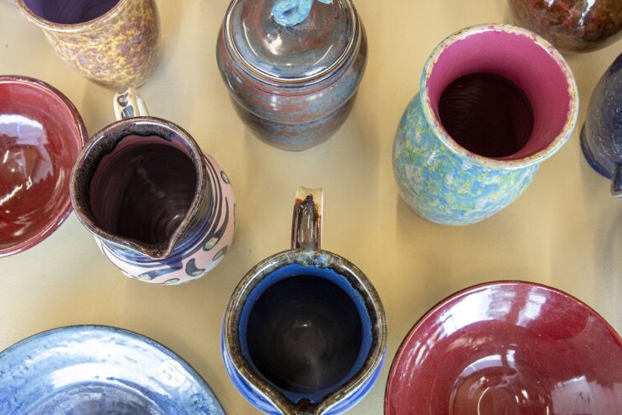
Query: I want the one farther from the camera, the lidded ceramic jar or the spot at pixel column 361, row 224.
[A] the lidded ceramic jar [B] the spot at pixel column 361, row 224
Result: B
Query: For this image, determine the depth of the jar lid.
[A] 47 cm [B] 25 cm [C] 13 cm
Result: A
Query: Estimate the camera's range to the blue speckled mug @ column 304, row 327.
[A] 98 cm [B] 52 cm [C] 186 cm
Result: B
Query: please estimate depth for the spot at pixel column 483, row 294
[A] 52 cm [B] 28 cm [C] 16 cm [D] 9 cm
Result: A
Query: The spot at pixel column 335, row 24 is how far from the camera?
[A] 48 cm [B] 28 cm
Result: A
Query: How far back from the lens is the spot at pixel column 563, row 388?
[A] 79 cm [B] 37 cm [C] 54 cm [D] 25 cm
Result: C
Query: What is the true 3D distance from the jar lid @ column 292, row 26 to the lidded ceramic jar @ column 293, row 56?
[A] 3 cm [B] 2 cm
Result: B
